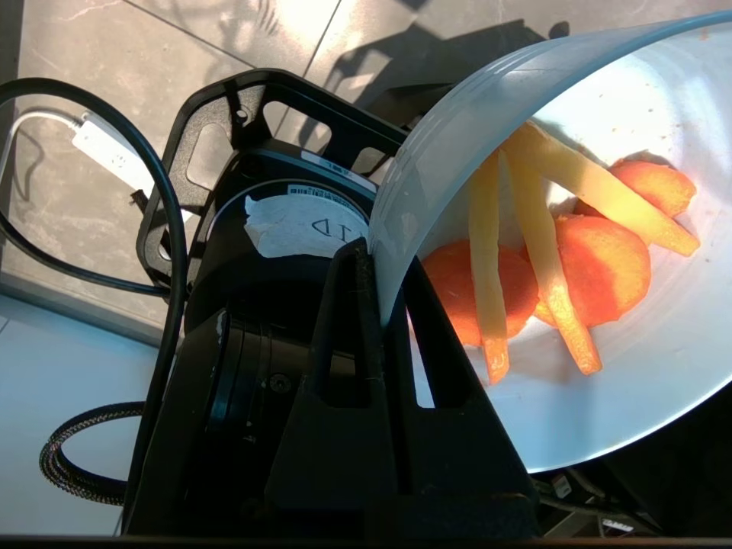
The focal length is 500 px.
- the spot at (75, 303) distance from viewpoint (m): 1.017
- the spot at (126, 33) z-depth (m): 0.669
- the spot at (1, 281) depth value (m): 0.960
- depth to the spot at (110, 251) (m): 0.931
